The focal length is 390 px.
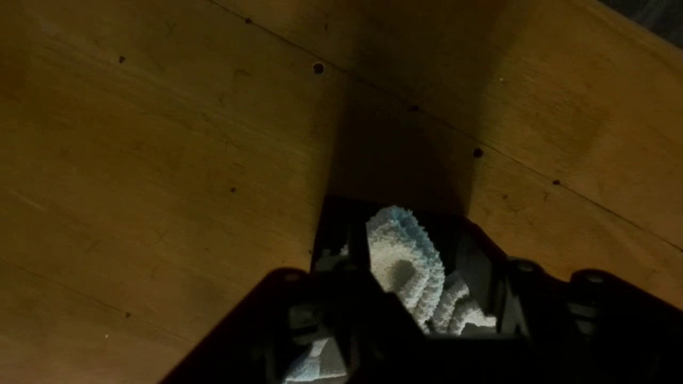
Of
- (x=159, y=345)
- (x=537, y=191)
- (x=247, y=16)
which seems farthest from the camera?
(x=159, y=345)

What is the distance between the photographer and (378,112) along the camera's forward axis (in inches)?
13.44

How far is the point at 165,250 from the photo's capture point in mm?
375

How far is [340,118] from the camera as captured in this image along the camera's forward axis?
343 mm

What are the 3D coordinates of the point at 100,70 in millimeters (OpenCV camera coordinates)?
(-209, -107, 337)

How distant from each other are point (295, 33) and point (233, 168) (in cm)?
12.9

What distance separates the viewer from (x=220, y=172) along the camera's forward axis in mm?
356

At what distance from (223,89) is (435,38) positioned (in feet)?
0.607

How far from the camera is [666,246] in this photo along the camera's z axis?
0.367m

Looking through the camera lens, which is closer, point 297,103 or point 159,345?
point 297,103

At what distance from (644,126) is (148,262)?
46.9 centimetres

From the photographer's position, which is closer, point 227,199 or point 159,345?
point 227,199

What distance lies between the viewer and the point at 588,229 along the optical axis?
364 mm

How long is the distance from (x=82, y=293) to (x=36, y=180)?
11.7cm

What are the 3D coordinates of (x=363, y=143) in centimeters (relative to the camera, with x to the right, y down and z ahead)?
(1.8, -4.5, 34.8)

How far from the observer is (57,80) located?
1.115 feet

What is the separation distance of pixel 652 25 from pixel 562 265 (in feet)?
0.715

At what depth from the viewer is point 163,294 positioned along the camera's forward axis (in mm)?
386

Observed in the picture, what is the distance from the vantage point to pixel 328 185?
1.173 feet

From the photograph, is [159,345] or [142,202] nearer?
[142,202]

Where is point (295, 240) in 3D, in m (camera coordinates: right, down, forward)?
(-0.045, 0.044, 0.370)

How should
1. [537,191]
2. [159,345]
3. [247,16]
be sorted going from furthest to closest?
[159,345]
[537,191]
[247,16]

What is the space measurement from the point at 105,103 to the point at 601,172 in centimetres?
44.4
